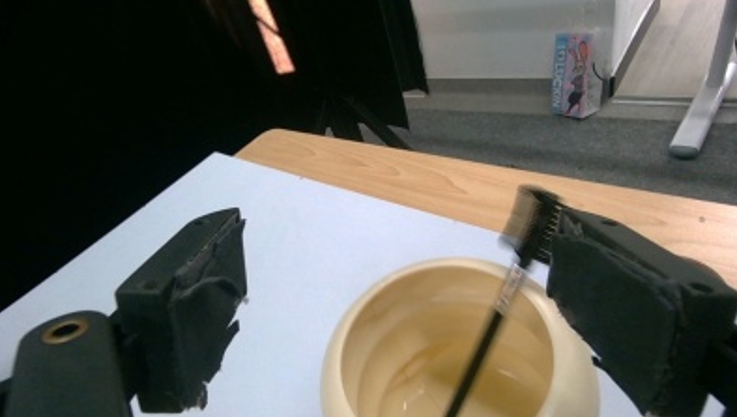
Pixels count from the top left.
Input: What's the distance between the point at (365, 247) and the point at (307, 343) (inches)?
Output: 3.7 inches
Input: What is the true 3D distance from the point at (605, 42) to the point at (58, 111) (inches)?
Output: 63.3 inches
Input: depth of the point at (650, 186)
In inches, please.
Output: 44.4 inches
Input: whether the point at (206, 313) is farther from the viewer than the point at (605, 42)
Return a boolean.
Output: false
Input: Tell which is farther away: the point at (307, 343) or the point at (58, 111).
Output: the point at (58, 111)
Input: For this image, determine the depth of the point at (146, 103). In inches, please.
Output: 44.9 inches
